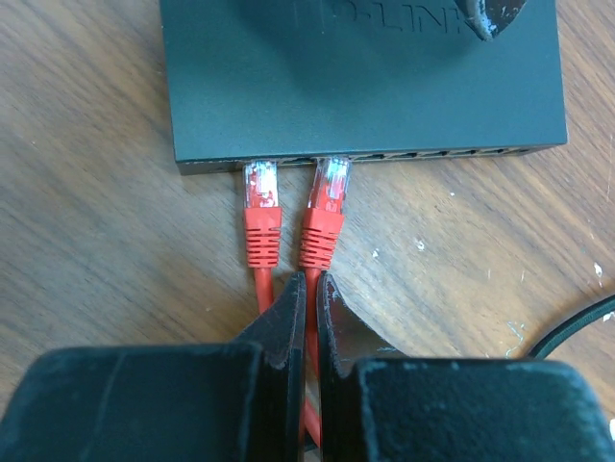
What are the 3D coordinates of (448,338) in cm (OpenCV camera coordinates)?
(6.1, 4.6, 17.1)

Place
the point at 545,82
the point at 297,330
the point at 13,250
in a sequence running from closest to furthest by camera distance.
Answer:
1. the point at 297,330
2. the point at 13,250
3. the point at 545,82

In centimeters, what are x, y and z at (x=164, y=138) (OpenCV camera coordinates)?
(-5.6, -3.7, 14.1)

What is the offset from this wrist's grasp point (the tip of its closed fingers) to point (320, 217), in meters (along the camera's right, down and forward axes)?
(0.003, -0.025, -0.008)

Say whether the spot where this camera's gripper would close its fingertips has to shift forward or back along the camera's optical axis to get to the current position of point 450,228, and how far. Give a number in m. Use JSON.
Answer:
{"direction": "forward", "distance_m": 0.023}

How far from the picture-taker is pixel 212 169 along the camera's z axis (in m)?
0.140

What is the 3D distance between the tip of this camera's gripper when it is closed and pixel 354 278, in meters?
0.021

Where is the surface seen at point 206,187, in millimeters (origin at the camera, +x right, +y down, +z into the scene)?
(-42, -19, 144)

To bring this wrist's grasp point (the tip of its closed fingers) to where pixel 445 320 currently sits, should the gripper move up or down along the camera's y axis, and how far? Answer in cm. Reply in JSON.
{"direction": "down", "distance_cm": 2.0}

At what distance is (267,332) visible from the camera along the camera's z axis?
3.54 inches

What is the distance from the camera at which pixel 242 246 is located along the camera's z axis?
0.485 feet

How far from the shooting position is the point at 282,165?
0.485ft

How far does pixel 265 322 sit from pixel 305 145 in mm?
66

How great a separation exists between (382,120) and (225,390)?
12.5 cm

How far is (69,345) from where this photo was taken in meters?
0.132

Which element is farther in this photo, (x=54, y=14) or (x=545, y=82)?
(x=545, y=82)

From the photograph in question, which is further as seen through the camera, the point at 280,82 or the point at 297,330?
the point at 280,82

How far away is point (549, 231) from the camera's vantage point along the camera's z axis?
187 mm

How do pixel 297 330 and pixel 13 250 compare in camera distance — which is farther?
pixel 13 250

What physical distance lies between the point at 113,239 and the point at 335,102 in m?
0.094

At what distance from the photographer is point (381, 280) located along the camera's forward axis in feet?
0.535

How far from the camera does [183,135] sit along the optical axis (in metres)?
0.124

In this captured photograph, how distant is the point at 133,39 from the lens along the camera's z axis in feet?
0.452

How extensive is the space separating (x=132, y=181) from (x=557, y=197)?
196 mm

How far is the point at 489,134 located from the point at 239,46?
0.331 feet

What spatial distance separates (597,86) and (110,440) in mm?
254

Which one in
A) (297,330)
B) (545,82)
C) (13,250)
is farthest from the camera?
(545,82)
